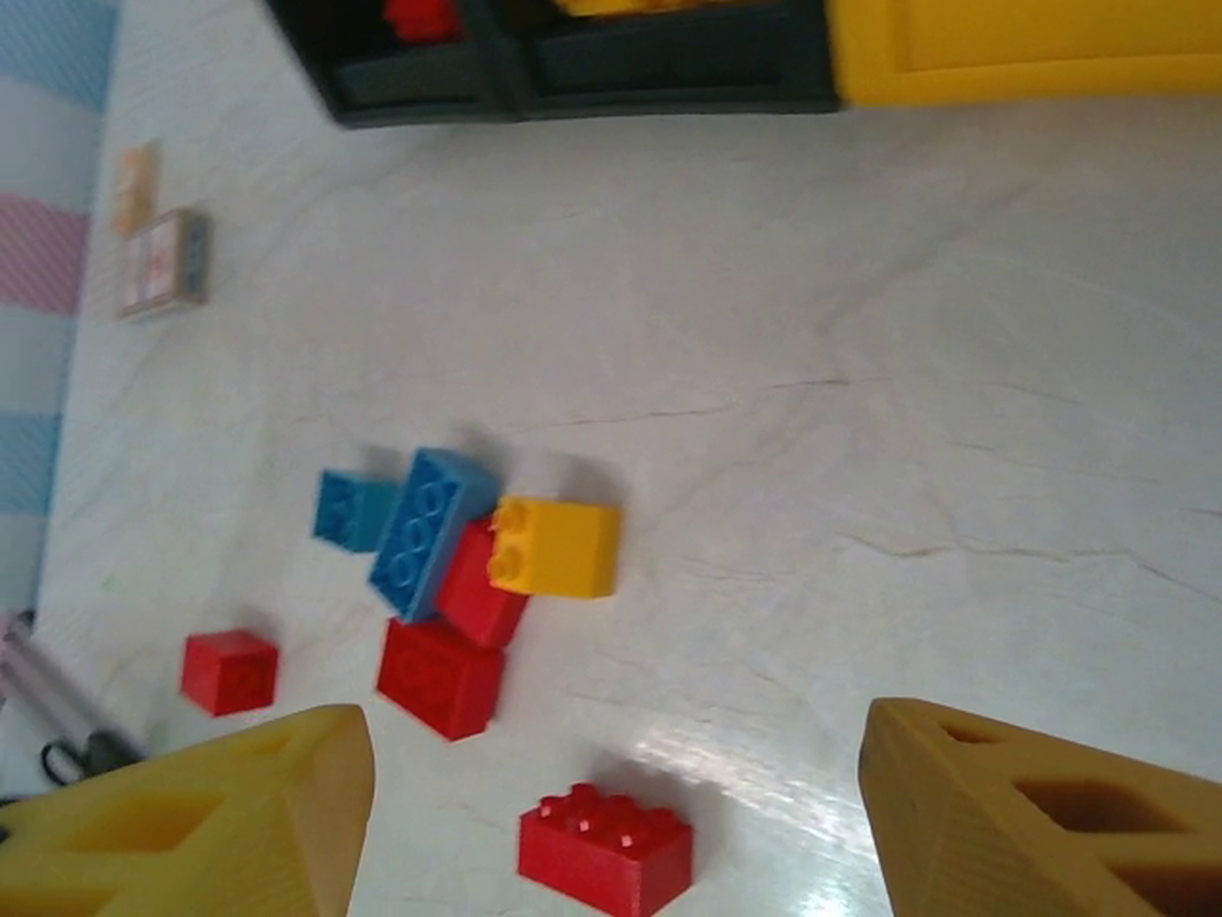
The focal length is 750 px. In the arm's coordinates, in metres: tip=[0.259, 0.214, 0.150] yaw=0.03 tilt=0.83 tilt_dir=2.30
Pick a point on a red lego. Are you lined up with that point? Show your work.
Red lego: at (613, 854)
Where the gripper would land if lowered straight down: (907, 643)
Gap right in the picture ≈ -0.080 m
Gap up in the picture ≈ -0.063 m
Picture right, in the arm's axes = (cos(yaw), sin(yaw)) = (cos(0.03), sin(0.03)) = (1.000, 0.030)
Picture up, in the arm's axes = (-sin(yaw), cos(yaw)) = (-0.030, 1.000)
Move = gap right × picture right + gap up × picture up = -0.080 × (1.000, 0.030) + (-0.063) × (-0.030, 1.000) = (-0.078, -0.065) m
New position = tip + move = (0.259, 0.214) + (-0.078, -0.065) = (0.181, 0.149) m
Length of the move = √((-0.078)² + (-0.065)²) = 0.102 m
Lined up (within 0.02 m)? 0.102 ≥ 0.02, so no
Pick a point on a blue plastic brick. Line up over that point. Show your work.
Blue plastic brick: at (447, 491)
Where the gripper would land if lowered straight down: (907, 643)
Gap right in the picture ≈ -0.163 m
Gap up in the picture ≈ 0.052 m
Picture right, in the arm's axes = (cos(yaw), sin(yaw)) = (cos(0.03), sin(0.03)) = (1.000, 0.030)
Picture up, in the arm's axes = (-sin(yaw), cos(yaw)) = (-0.030, 1.000)
Move = gap right × picture right + gap up × picture up = -0.163 × (1.000, 0.030) + 0.052 × (-0.030, 1.000) = (-0.165, 0.047) m
New position = tip + move = (0.259, 0.214) + (-0.165, 0.047) = (0.094, 0.261) m
Length of the move = √((-0.165)² + 0.047²) = 0.172 m
Lined up already (within 0.02 m)? 0.172 ≥ 0.02, so no
